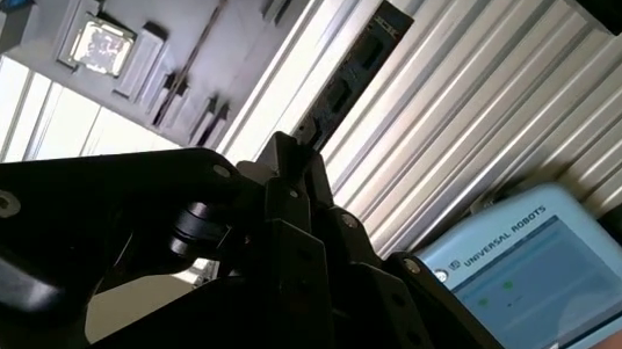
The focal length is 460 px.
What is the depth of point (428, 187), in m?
0.400
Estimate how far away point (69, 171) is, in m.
0.085
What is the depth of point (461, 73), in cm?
34.8
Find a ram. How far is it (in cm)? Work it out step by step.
Location: (356, 68)
Edges: (308, 141), (399, 10)
Apparent span = sqrt((399 - 308)^2 + (141 - 10)^2) = 160 px
Actual span: about 4.6 cm
Distance from the camera = focal length * actual span / apparent span = 460 * 4.6 / 160 = 13.2 cm
